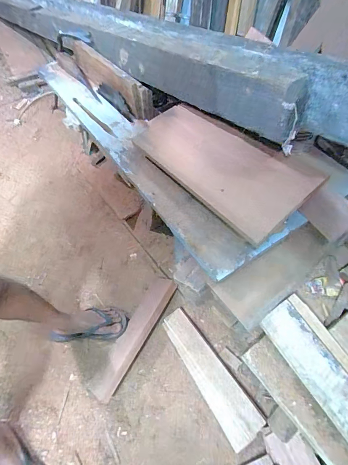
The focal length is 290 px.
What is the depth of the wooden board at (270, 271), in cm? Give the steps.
Opposite edges: (229, 311), (318, 232)
Real span: about 27.1 cm
Span in pixels = sqrt((318 - 229)^2 + (311 - 232)^2) = 119 px
Depth = focal length * real span / span in pixels = 290 * 27.1 / 119 = 66.0 cm
